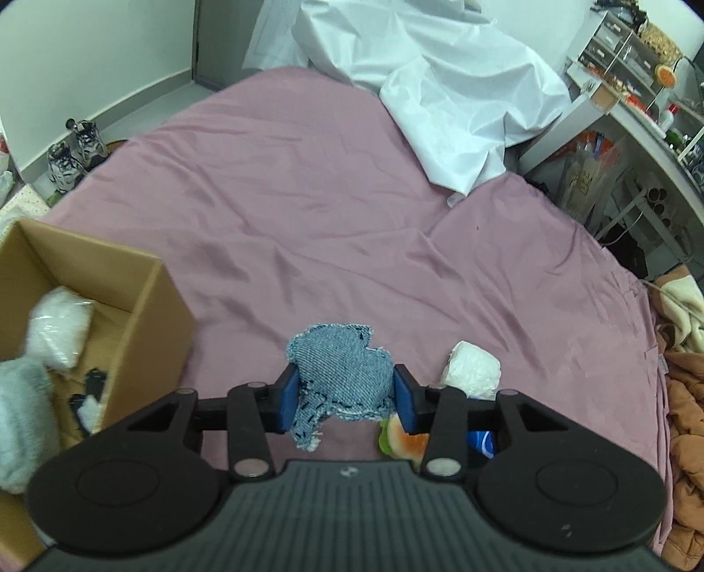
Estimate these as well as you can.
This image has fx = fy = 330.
Question: Which one is closer to the lens, the crumpled white sheet near (440, 88) or the open cardboard box near (154, 317), in this image?
Answer: open cardboard box

Question: Calculate the distance from the pink bed sheet near (308, 198) to the crumpled white sheet near (440, 88). Use millimeters. Digits only.
Answer: 392

Question: Based on this photo, what's the distance between the open cardboard box near (154, 317) and the frayed denim scrap near (341, 380) in millimeters? Digits only.
Answer: 105

Question: How far away does the frayed denim scrap near (341, 380) sit from the point where this was shot in millimeters? Digits only.
Answer: 135

Question: Which is closer: point (157, 137), point (339, 56)?
Answer: point (157, 137)

Question: Camera-wise, point (254, 84) or point (171, 163), which is closer?
Answer: point (171, 163)

Question: Compute the depth of the pink bed sheet near (308, 198) in camera coordinates. Use millimeters. Digits only.
Answer: 323

